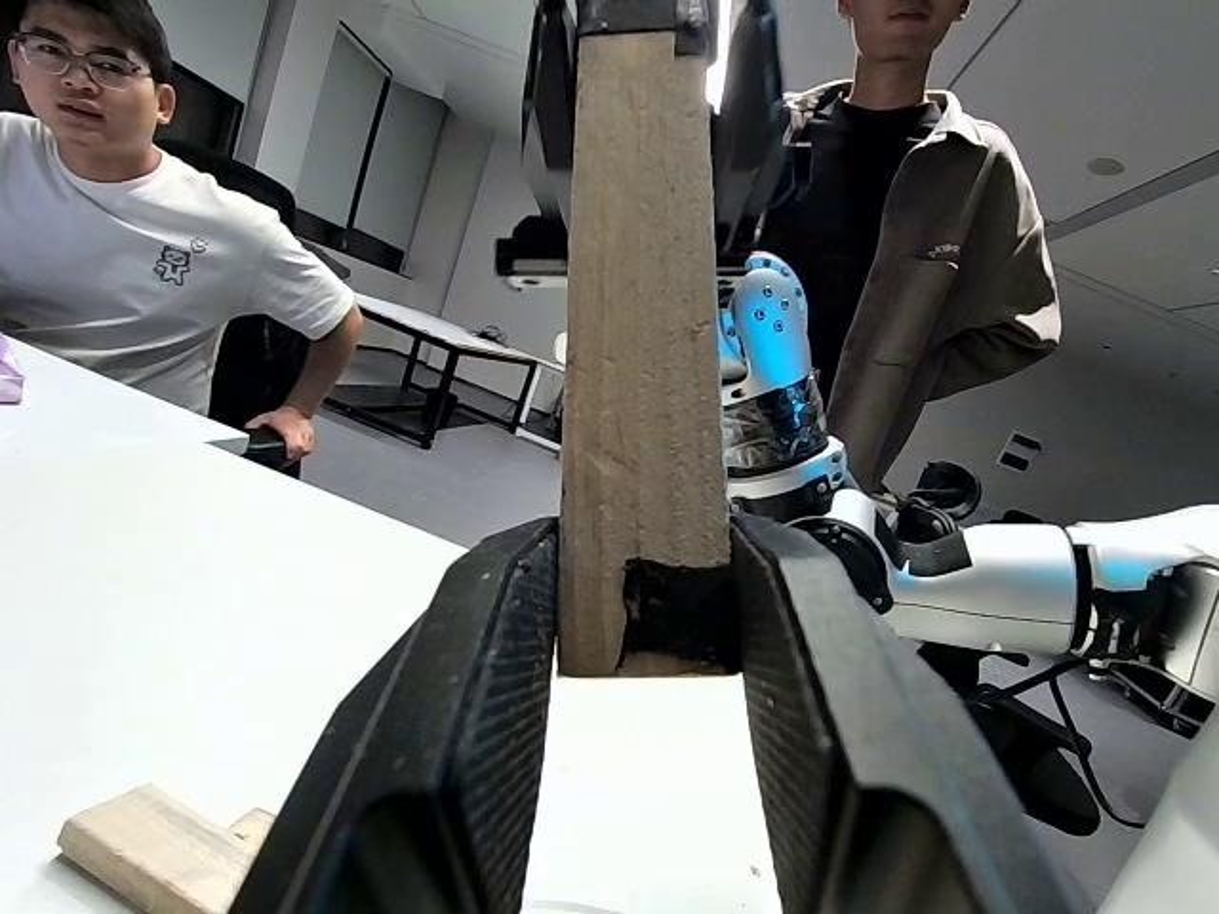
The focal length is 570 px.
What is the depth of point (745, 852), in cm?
39.3
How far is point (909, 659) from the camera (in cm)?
6.1
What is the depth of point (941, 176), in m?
0.834
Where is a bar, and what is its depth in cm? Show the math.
Pixel: (646, 364)
Edge pixels: (570, 338), (715, 338)
Span in pixels = 715 - 570 = 145 px
Real span ~ 2.5 cm
Distance from the camera = focal length * real span / span in pixels = 570 * 2.5 / 145 = 9.8 cm
